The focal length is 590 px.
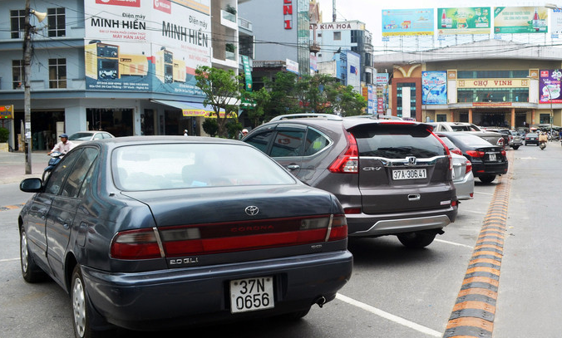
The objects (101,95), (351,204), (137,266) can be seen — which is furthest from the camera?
(101,95)

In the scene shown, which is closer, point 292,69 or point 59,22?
point 59,22

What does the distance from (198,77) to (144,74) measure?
3632mm

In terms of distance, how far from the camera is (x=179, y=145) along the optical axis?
451 centimetres

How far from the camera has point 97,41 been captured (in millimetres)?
38591

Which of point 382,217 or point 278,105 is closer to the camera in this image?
point 382,217

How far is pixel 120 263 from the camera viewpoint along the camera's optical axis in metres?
3.37

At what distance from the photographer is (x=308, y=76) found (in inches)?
2237

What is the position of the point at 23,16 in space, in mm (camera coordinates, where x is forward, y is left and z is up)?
(39892, 17280, 10273)

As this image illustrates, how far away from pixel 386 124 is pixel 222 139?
2.38m

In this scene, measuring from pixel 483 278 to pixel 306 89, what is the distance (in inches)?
2023

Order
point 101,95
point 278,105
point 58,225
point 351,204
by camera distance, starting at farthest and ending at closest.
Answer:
point 278,105 > point 101,95 > point 351,204 > point 58,225

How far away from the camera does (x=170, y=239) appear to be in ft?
11.2

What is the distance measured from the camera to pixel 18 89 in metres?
39.9

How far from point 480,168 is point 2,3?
36.2m

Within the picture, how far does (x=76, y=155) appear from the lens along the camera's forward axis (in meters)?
5.02

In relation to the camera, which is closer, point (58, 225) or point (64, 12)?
point (58, 225)

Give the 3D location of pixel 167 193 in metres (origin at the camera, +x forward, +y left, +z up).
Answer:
(3.72, 0.71, -0.16)

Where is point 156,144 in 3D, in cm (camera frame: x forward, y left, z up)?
(446, 93, 19)

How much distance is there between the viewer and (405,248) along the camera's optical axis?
758 cm

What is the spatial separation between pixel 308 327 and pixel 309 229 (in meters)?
0.98

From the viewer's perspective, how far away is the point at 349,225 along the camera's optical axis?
6.17m

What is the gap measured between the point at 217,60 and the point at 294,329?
4663 centimetres
